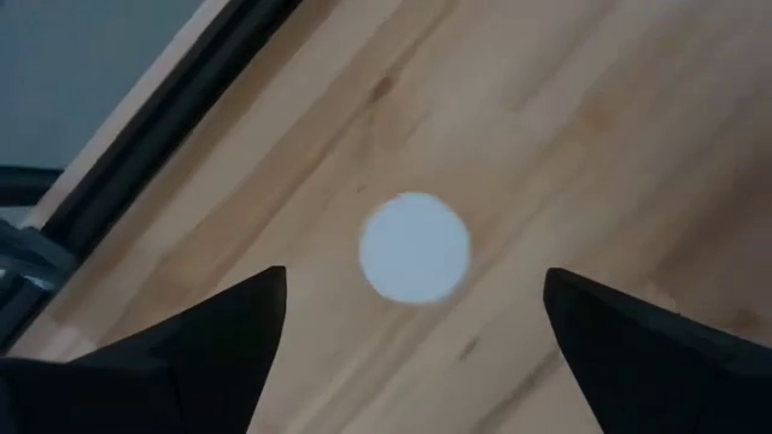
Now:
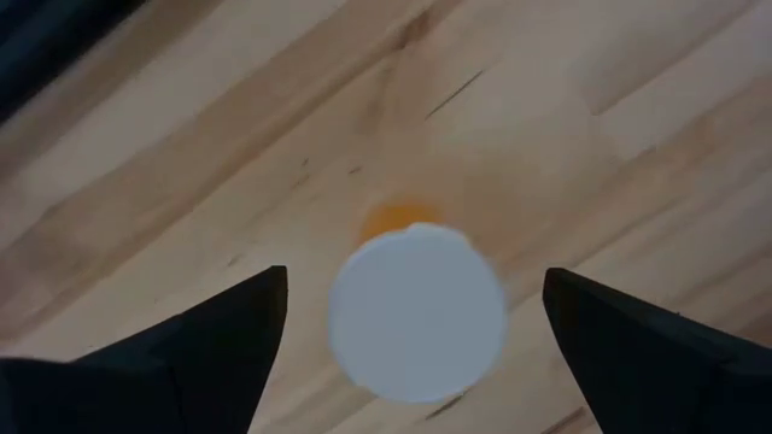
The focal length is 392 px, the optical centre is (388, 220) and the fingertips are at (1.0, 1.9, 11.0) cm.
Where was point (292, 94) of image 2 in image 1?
[309, 147]
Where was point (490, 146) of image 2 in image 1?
[450, 151]
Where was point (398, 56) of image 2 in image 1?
[374, 107]
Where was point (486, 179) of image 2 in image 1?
[452, 173]
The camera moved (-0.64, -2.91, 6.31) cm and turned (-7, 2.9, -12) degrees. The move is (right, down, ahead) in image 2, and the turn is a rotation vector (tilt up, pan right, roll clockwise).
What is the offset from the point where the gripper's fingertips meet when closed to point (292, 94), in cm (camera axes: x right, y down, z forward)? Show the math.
Same point in image 1: (309, 147)
Lens distortion: small
Without the rotation = (309, 147) rotated by (7, -2.9, 12) degrees = (308, 77)
Shift in y = 77 - 94 = -17 px
Pixels from centre = 77 - 220 = -143 px
Depth = (focal length * move down - pixels from centre * move ahead) / shift = (392 * (-2.91) - (-143) * 6.31) / (-17) = (-1140.72 - (-902.33)) / (-17) = -238.39 / (-17) = 14.0 cm
Right of the camera = (x - centre x) * depth / focal length = (292 - 388) * 14.0 / 392 = -3.4 cm
Down from the camera = (y - centre y) * depth / focal length = (94 - 220) * 14.0 / 392 = -4.5 cm
From the fingertips = (right, down, depth) - fingertips = (-3.4, -4.5, 14.0) - (1.0, 1.9, 11.0) = (-4.4, -6.4, 3.0) cm
If I closed now, would that point be between the fingertips? no
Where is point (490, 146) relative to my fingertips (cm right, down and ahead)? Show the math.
Same point in image 1: (450, 151)
Lens distortion: small
Without the rotation = (450, 151) rotated by (7, -2.9, 12) degrees = (450, 114)
Shift in x = 450 - 490 = -40 px
Pixels from centre = 450 - 388 = 62 px
Depth = (focal length * move right - pixels from centre * move ahead) / shift = (392 * (-0.64) - 62 * 6.31) / (-40) = (-250.88 - 391.22) / (-40) = -642.1 / (-40) = 16.1 cm
Right of the camera = (x - centre x) * depth / focal length = (490 - 388) * 16.1 / 392 = 4.2 cm
Down from the camera = (y - centre y) * depth / focal length = (146 - 220) * 16.1 / 392 = -3.0 cm
From the fingertips = (right, down, depth) - fingertips = (4.2, -3.0, 16.1) - (1.0, 1.9, 11.0) = (3.2, -4.9, 5.1) cm
If I closed now, would that point be between the fingertips? no
